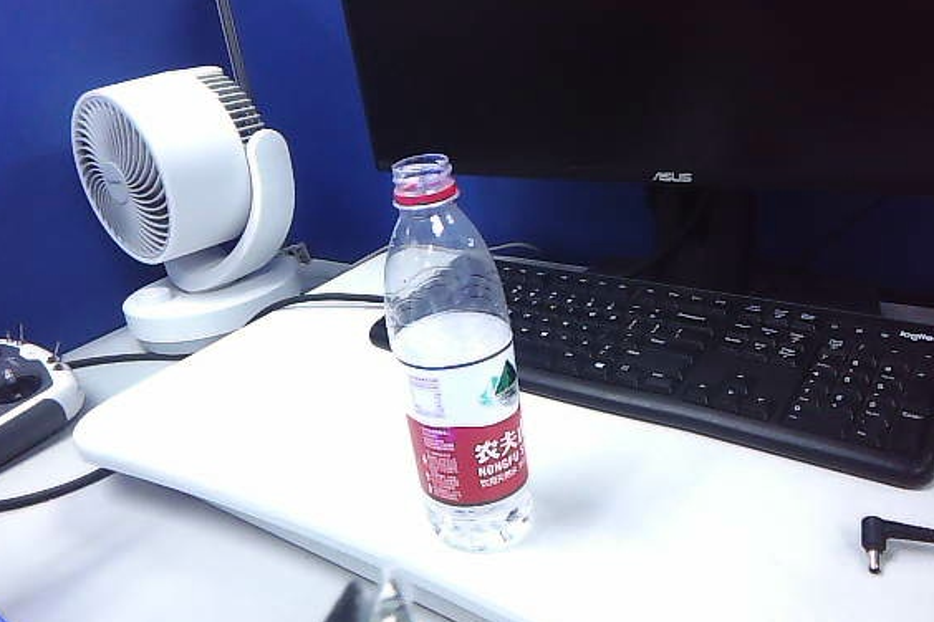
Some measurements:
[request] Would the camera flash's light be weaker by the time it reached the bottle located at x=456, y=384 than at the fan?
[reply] no
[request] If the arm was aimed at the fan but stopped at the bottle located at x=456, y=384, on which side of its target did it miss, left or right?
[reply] right
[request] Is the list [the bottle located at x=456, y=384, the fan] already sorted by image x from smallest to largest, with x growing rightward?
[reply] no
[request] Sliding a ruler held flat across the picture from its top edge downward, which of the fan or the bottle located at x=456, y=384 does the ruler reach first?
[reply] the fan
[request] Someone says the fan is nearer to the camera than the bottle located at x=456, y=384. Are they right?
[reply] no
